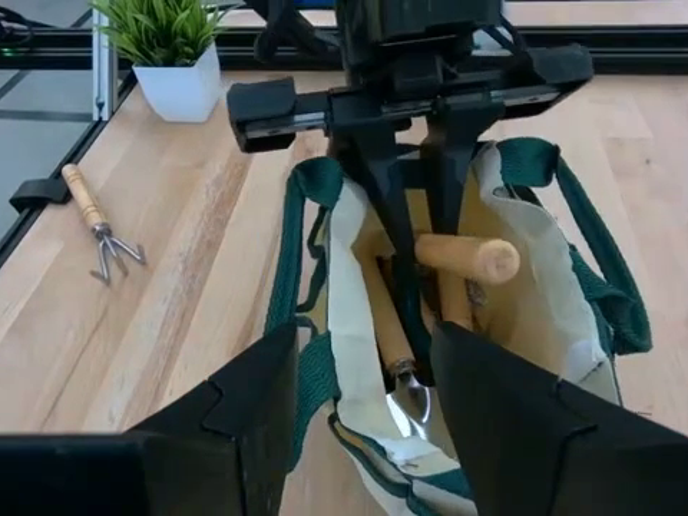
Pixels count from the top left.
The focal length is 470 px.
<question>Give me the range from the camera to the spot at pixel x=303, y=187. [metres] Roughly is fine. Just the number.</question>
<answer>0.23</answer>
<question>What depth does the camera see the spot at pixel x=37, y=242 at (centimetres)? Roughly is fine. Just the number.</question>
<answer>39</answer>
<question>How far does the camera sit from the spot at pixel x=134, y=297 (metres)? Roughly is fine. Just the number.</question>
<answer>0.35</answer>
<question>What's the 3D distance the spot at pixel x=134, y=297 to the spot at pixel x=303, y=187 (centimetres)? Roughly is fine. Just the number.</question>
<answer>20</answer>
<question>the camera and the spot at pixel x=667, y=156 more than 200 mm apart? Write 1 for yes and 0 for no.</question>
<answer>1</answer>
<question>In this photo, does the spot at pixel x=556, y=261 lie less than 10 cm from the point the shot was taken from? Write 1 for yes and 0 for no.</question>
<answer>0</answer>
